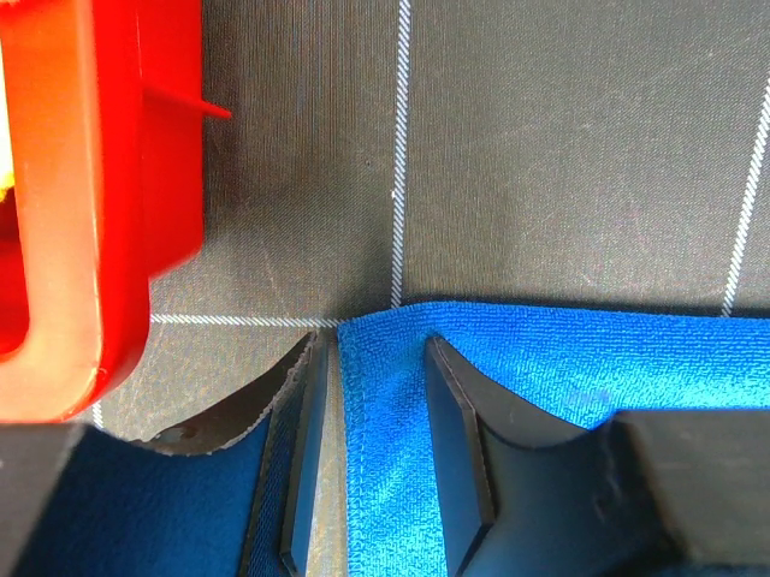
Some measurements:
Should you shift left or right to be lined up with the blue cloth at 584,366?
right
Quick one: depth of the blue cloth at 584,366?
15.0 cm
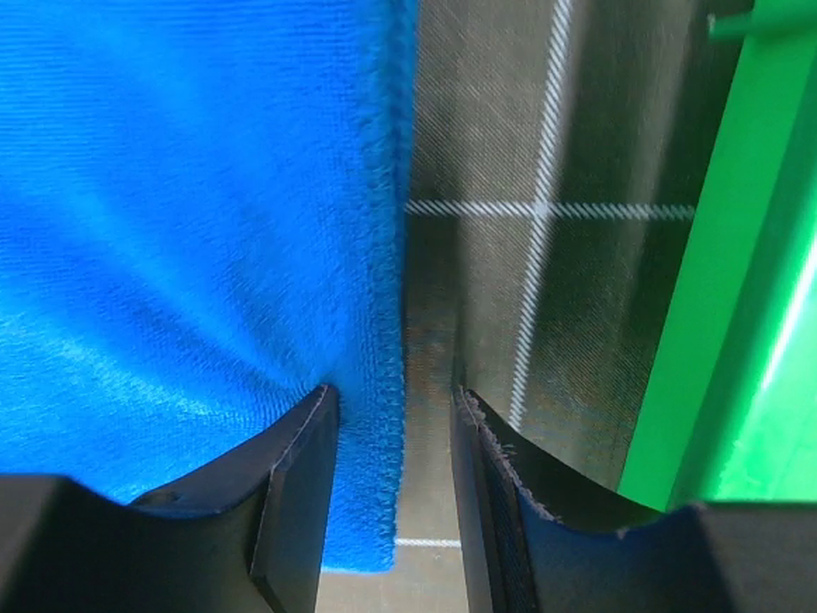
Should you shift left or right to be lined up with the blue cloth at 180,169?
left
Quick one: depth of the blue cloth at 180,169?
12.7 cm
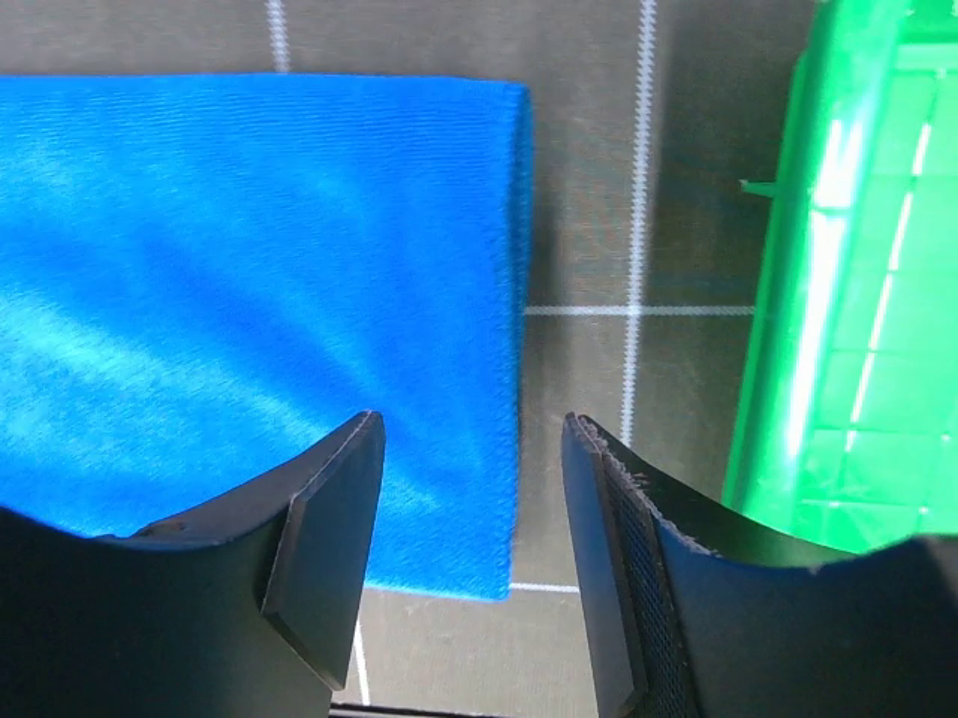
Should you shift left or right to be lined up with the green tray at 843,462?
right
Quick one: depth of the green tray at 843,462?
18.6 cm
